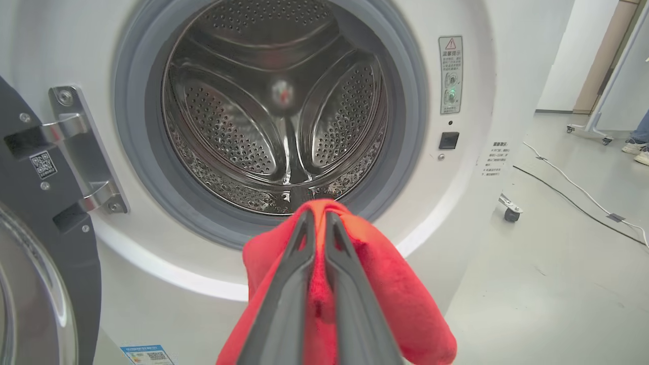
Input: Give me the depth of point (74,181). Write numbers in words.
Output: twenty-one centimetres
Input: Work out how much farther point (544,114) lies from the camera than point (585,325) does. Write numbers in words.
Output: two hundred eight centimetres
Input: Looking at this photo, is point (58,137) or point (543,249) farther from where the picture was taken?
Output: point (543,249)
Input: Quick one: depth of point (263,223)? Write numbers in words.
Output: thirty-six centimetres
